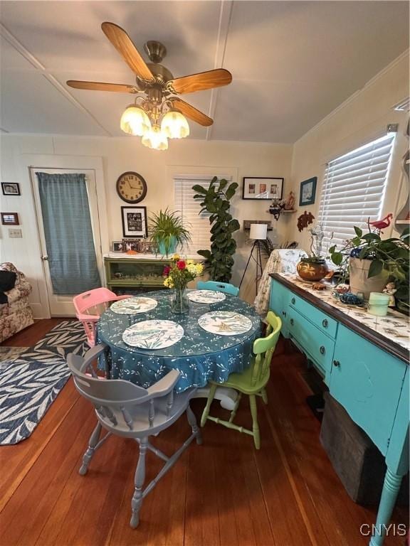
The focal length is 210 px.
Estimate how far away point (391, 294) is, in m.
1.193
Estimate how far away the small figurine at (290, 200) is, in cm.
294.3
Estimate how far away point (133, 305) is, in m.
1.731
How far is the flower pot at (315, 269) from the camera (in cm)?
173.1
